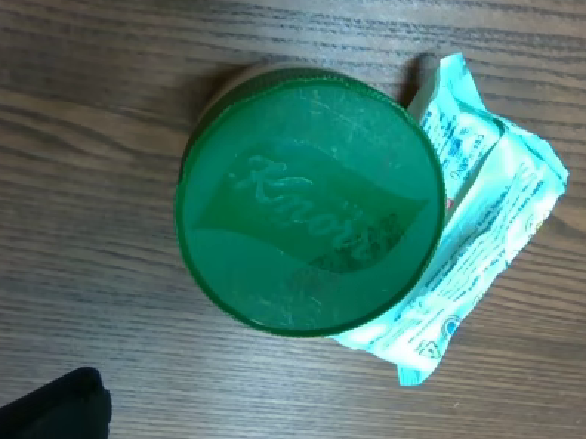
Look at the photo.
Comparing the spot at (481, 302) with the spot at (55, 62), the object at greater depth is the spot at (481, 302).
Comparing the spot at (465, 178) with the spot at (386, 154), the object at greater depth is the spot at (465, 178).
The depth of the spot at (366, 348) is twenty centimetres.
The camera is separated from the spot at (225, 9) by eighteen centimetres.
